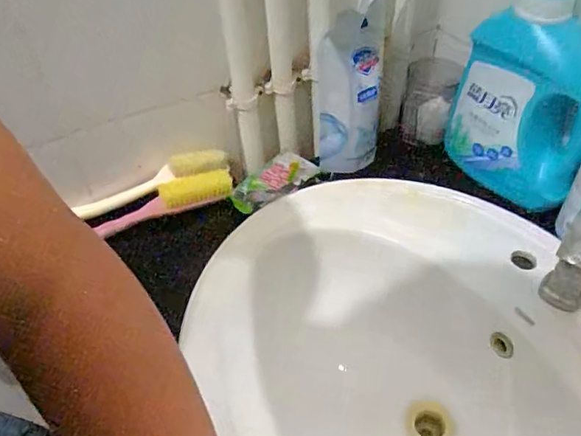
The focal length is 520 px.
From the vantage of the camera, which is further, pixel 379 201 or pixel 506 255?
pixel 379 201

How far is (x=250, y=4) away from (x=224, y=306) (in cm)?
34.8

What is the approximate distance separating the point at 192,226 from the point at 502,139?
38.5 cm

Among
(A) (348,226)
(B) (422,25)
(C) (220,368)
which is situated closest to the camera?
(C) (220,368)

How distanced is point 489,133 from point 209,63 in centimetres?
34.8

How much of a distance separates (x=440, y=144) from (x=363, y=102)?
139mm

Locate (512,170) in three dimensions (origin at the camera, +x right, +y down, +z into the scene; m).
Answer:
(0.268, -0.057, 0.607)

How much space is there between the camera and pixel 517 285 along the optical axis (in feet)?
1.777

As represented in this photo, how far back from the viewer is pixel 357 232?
2.034 ft

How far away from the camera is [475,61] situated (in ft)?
1.937

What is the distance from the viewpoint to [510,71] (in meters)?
0.559

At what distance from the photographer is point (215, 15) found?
0.595 metres

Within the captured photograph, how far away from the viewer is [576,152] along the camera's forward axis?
553 mm

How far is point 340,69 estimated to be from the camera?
617 mm

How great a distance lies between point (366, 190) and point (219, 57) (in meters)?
0.239

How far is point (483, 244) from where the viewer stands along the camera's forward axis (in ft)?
1.903

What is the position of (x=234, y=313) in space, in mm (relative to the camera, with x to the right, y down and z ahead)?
(-59, 101, 554)

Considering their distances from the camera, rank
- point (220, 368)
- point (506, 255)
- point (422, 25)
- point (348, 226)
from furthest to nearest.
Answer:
point (422, 25)
point (348, 226)
point (506, 255)
point (220, 368)

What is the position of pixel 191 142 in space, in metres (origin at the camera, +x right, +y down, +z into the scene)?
(-0.131, -0.101, 0.694)

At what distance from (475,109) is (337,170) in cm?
19.6

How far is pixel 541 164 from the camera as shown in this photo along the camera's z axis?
58.2 centimetres

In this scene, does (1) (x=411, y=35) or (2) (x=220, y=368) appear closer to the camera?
(2) (x=220, y=368)

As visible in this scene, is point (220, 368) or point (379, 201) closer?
point (220, 368)
